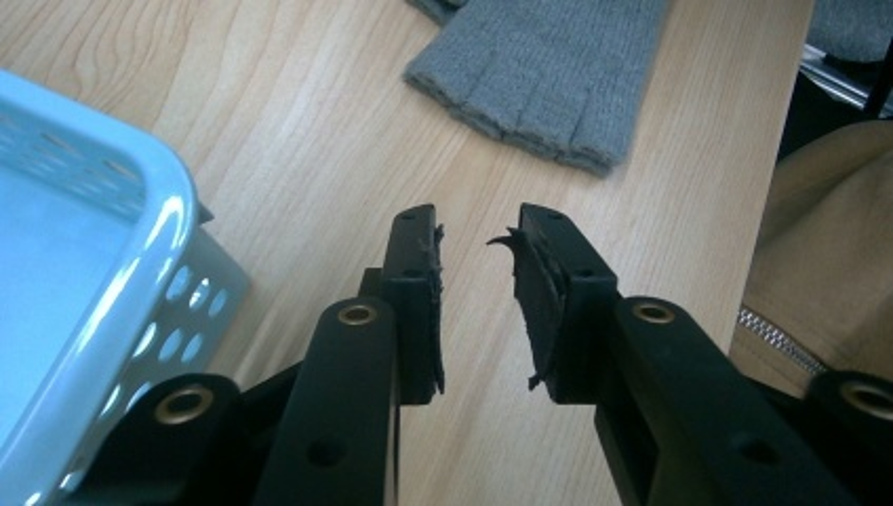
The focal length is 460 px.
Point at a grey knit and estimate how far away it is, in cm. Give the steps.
Position in the image: (533, 66)
Edge pixels: (441, 36), (641, 89)
Apparent span = √((641 - 441)² + (89 - 36)²) = 207 px
Actual span ≈ 9.3 cm
Depth = focal length × actual span / apparent span = 460 × 9.3 / 207 = 20.7 cm
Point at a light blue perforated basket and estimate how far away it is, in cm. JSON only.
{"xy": [123, 283], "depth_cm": 8.1}
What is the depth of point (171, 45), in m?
0.188
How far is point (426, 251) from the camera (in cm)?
9.1
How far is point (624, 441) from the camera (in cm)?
7.1
